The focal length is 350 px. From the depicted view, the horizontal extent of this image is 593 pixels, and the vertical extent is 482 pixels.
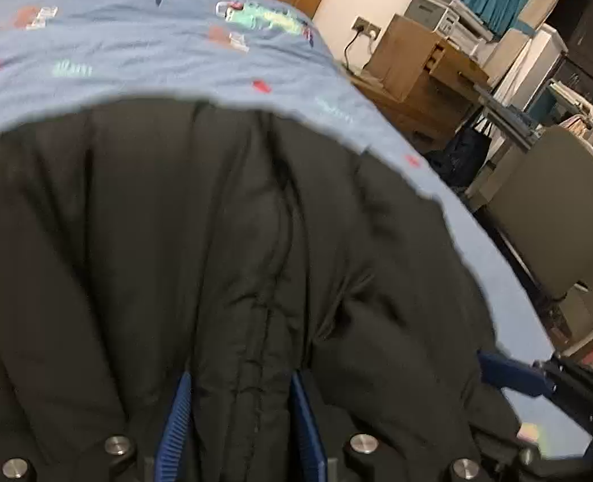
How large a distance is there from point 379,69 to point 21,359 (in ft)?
6.640

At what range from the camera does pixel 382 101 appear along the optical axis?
158.7 centimetres

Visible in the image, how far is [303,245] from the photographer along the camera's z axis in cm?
13.6

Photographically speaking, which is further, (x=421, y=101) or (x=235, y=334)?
(x=421, y=101)

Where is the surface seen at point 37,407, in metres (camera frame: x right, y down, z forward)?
(-0.091, 0.057, 0.089)

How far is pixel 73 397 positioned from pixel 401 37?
201.3cm

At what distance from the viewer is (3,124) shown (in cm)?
30.7

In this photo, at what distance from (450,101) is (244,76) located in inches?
56.20

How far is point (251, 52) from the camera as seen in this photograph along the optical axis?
0.868 meters

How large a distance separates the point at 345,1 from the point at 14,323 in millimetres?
1937

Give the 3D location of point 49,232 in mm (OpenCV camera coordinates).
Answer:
(-105, -7, 124)

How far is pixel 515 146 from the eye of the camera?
1303mm

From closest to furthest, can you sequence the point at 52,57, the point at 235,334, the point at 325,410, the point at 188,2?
the point at 325,410 < the point at 235,334 < the point at 52,57 < the point at 188,2

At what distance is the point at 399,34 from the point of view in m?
1.612

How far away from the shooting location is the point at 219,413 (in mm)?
93

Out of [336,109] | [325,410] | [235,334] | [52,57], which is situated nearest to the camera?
[325,410]

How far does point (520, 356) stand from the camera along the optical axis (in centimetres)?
45.7

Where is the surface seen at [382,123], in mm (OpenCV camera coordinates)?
(241, -322, 907)

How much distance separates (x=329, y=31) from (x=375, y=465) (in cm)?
194.5

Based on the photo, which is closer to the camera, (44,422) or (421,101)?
(44,422)

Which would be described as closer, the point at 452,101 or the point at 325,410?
the point at 325,410

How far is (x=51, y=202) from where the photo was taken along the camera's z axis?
5.02 inches

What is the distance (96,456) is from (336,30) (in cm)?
197.6
